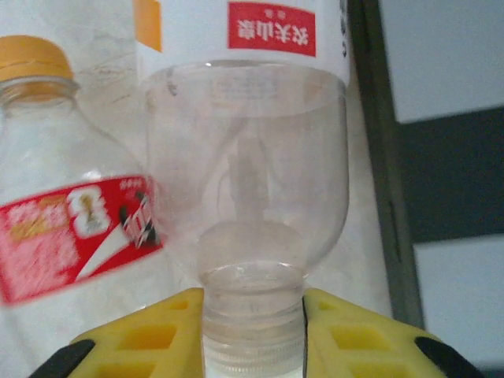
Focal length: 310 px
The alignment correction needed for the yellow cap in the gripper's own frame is 3.3 inches left and 2.6 inches up.
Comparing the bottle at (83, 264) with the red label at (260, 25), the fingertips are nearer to the bottle.
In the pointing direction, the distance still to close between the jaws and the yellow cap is 2.1 inches.
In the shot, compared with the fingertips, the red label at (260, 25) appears higher.
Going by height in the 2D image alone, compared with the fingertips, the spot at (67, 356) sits lower.
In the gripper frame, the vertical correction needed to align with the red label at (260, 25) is 3.0 inches up.
